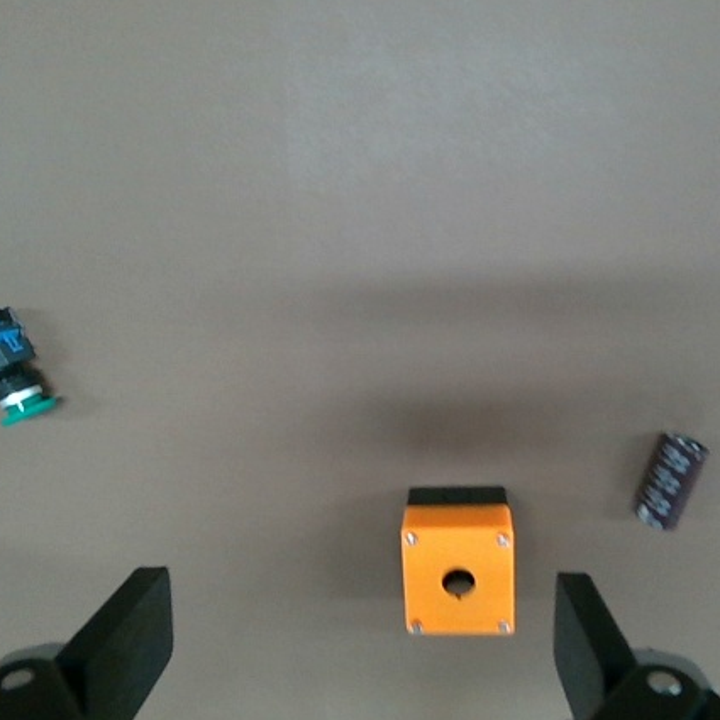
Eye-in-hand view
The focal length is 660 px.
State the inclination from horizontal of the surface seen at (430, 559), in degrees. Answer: 3
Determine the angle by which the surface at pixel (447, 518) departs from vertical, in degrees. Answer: 0
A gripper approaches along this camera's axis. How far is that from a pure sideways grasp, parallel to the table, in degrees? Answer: 72
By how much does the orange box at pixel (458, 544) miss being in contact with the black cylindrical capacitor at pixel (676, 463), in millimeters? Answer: 88
